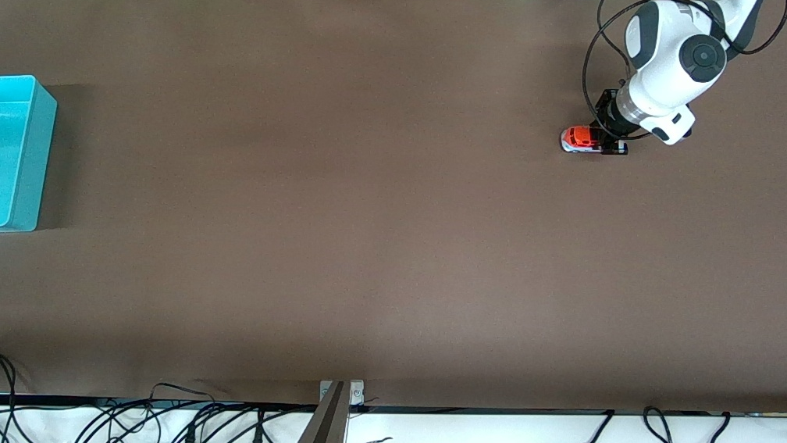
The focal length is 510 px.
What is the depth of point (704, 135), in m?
1.125
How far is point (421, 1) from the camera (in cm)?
123.3
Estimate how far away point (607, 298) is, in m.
1.015
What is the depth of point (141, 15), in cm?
122.6
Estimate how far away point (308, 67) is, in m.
1.181
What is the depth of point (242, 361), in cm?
97.8
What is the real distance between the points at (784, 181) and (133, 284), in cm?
138.7
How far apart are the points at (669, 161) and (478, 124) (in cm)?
41.8
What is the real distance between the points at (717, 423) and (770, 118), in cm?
66.9
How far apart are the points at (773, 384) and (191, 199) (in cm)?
119.7
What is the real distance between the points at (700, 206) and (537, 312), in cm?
42.9
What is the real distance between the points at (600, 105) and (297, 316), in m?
0.745
